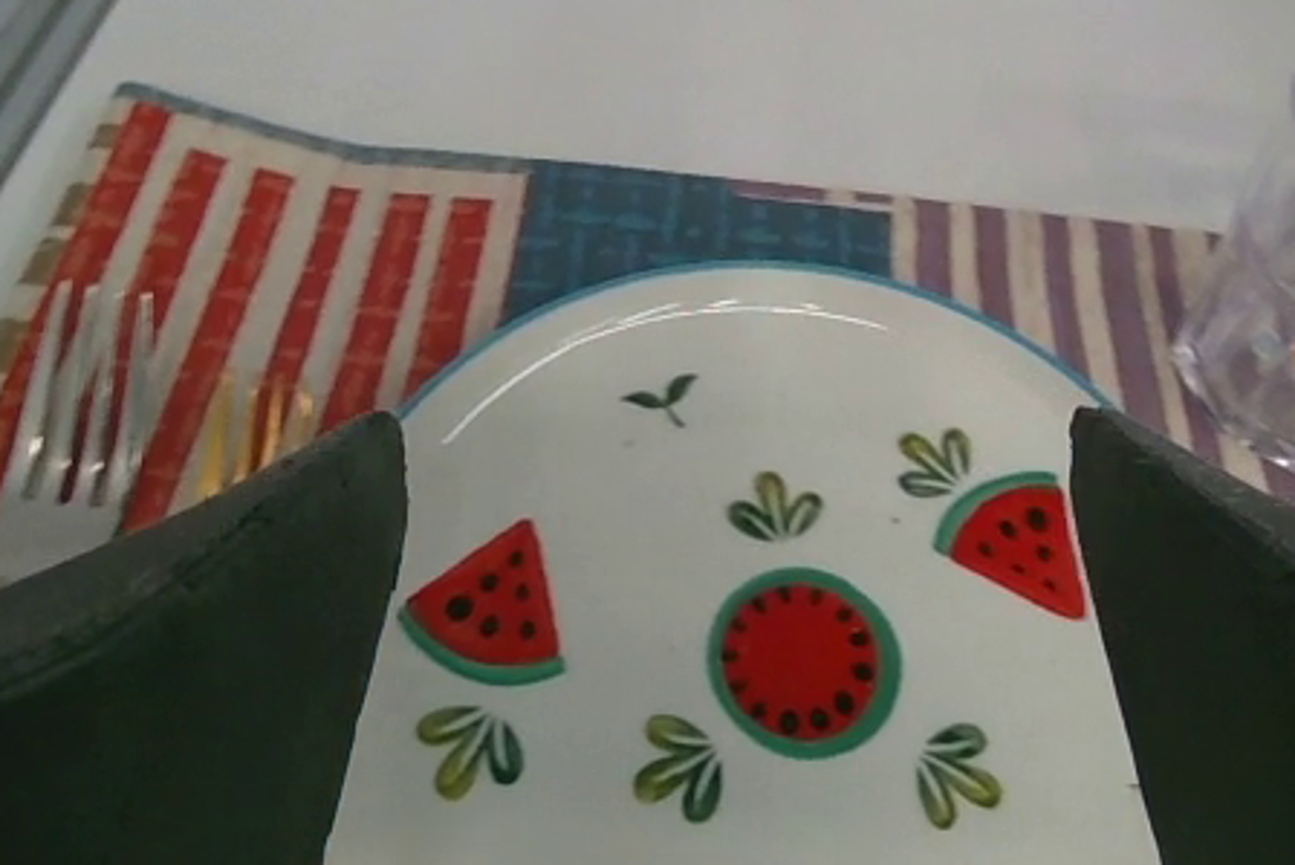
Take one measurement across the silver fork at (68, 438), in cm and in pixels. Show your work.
Real size ≈ 2.7 cm
Edges: (19, 424), (141, 459)
Apparent size = √((141 - 19)² + (459 - 424)²) = 127 px
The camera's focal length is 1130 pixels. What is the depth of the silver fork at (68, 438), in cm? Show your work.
Distance = focal length × real size / apparent size = 1130 × 2.7 / 127 = 24.0 cm
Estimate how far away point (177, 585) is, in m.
0.090
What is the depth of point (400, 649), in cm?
23.3
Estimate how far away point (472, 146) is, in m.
0.334
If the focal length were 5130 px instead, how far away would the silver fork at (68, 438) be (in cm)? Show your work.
Distance = focal length × real size / apparent size = 5130 × 2.7 / 127 = 109.1 cm
